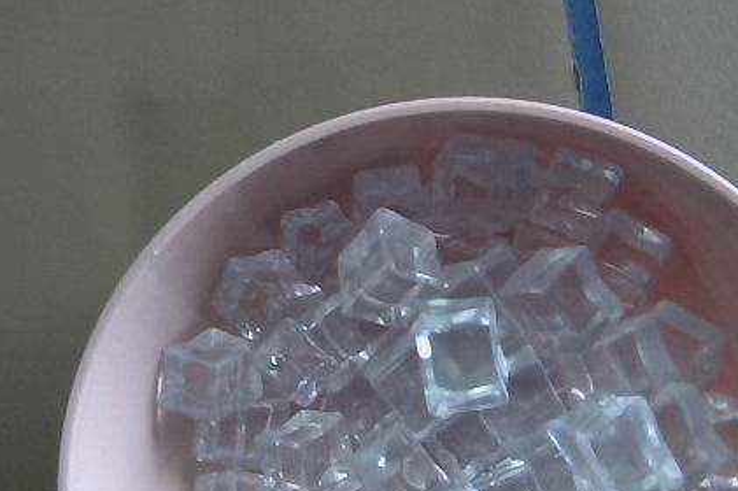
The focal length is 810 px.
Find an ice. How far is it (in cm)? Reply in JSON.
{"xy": [207, 376], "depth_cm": 24.1}
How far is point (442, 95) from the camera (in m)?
0.290
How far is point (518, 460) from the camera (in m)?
0.229
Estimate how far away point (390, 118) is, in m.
0.194
